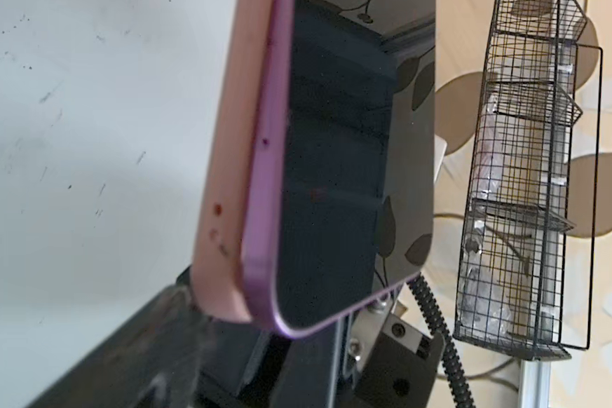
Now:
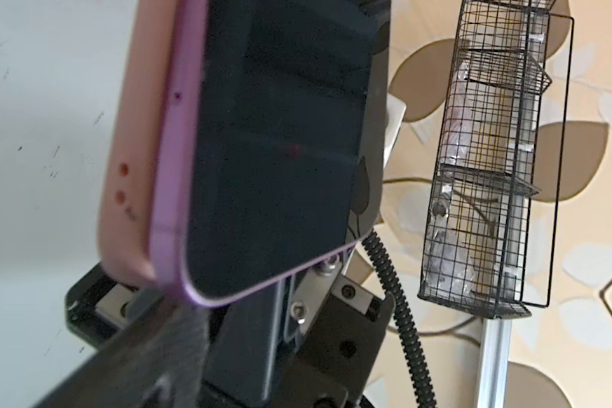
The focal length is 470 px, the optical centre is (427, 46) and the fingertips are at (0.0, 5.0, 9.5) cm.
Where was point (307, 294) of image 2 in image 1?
[361, 331]
